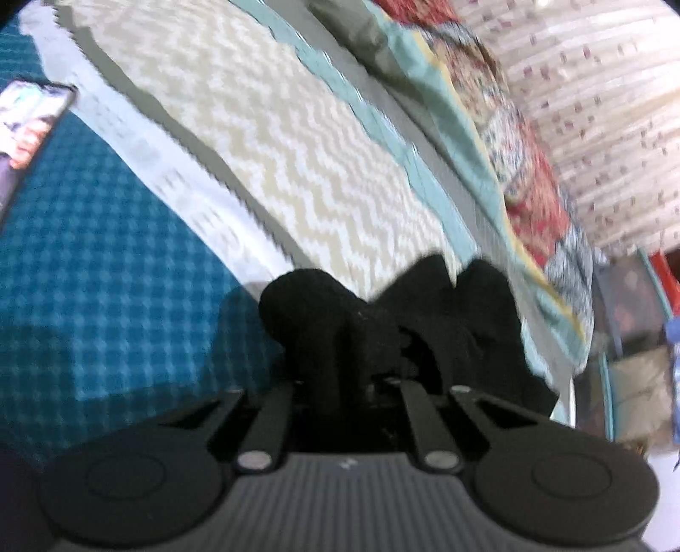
Question: For the surface at column 150, row 259 and the cream blanket at column 297, row 140, whose distance to the camera is larger?
A: the cream blanket at column 297, row 140
B: the surface at column 150, row 259
Answer: A

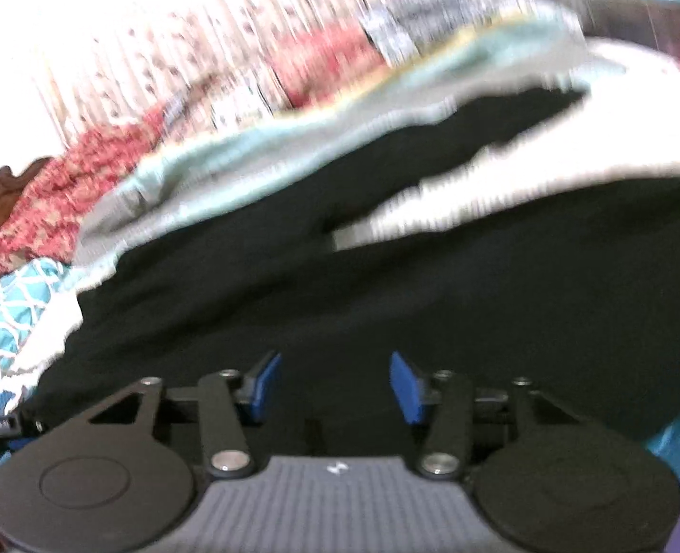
Question: For the surface at column 175, row 355 and the surface at column 139, row 69, whose distance to the camera is larger?
A: the surface at column 139, row 69
B: the surface at column 175, row 355
Answer: A

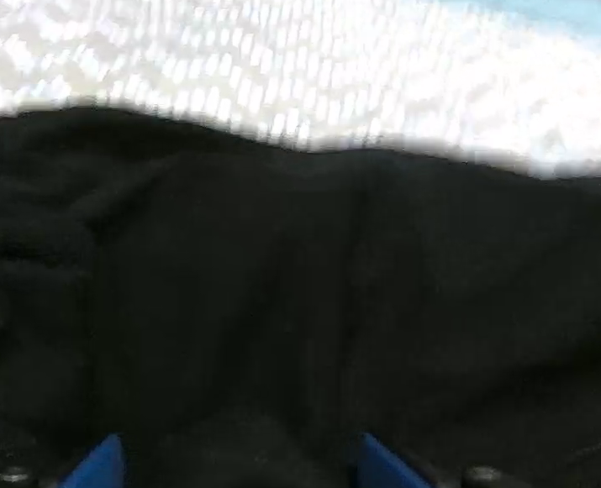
Question: For the surface at column 20, row 95 and the bedspread at column 233, row 40, whose distance to the camera is larger?
A: the surface at column 20, row 95
B: the bedspread at column 233, row 40
Answer: B

